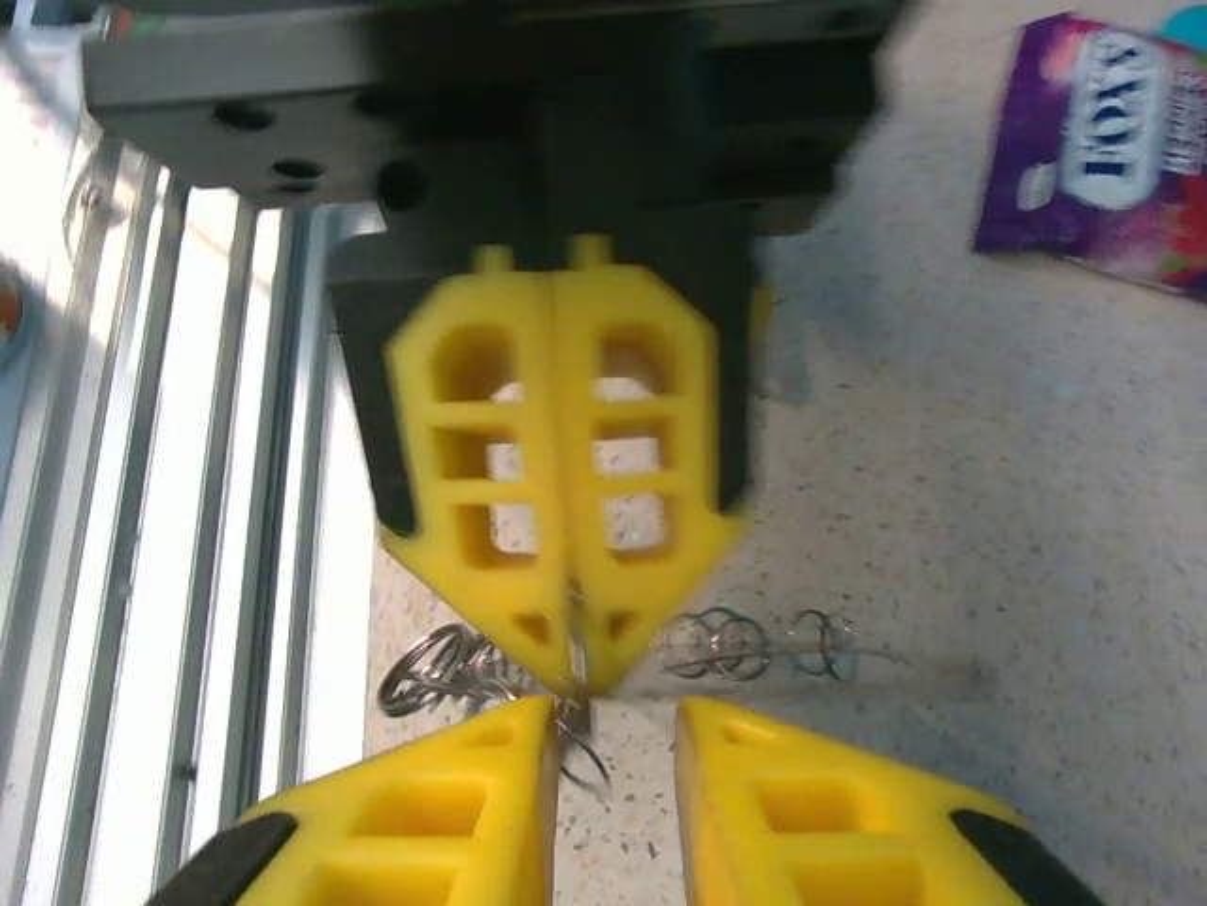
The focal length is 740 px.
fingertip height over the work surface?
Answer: 17.5 cm.
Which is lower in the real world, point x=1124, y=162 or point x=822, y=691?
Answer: Point x=822, y=691.
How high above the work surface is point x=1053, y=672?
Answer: 0.0 cm.
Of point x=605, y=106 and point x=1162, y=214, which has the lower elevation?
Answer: Point x=1162, y=214.
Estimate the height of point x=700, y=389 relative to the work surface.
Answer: 18.8 cm.
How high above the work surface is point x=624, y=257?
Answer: 19.7 cm.
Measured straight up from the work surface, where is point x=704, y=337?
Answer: 19.2 cm.
